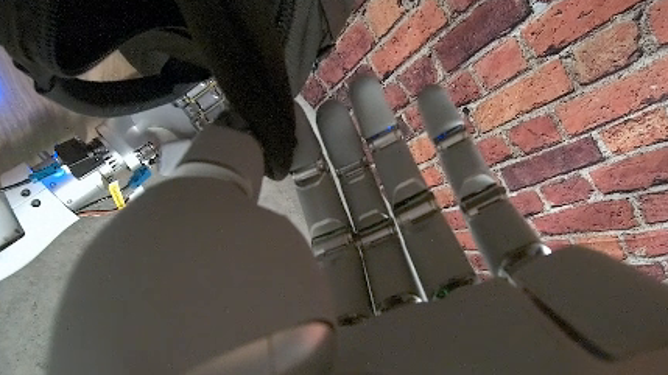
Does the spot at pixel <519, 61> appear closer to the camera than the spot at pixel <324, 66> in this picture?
yes
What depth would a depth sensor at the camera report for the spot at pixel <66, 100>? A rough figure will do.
22 centimetres
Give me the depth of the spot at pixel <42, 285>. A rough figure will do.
64 centimetres
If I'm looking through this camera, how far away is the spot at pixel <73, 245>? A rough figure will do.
68 centimetres
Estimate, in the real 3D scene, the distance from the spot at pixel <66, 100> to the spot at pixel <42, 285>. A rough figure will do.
60 centimetres
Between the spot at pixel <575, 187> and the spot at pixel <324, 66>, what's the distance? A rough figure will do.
63 centimetres
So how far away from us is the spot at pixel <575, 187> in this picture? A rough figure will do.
67 centimetres
